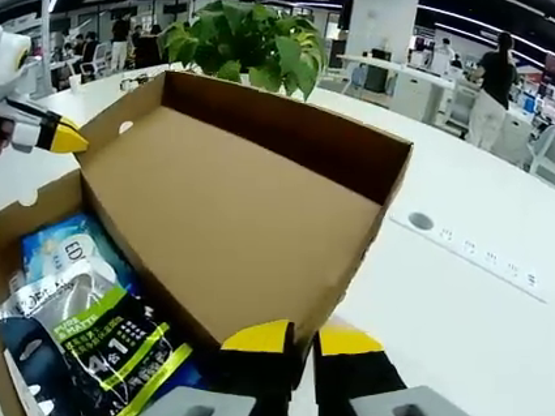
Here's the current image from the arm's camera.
Depth reading at the point at [276, 82]?
a. 0.329 m b. 0.523 m
b
In three-dimensional space, how far apart are the point at [200, 364] and the point at [419, 330]?
a. 0.982 m b. 0.205 m c. 0.583 m d. 0.346 m
b
the depth at the point at [364, 107]?
a. 1.269 m b. 0.854 m c. 0.574 m
b
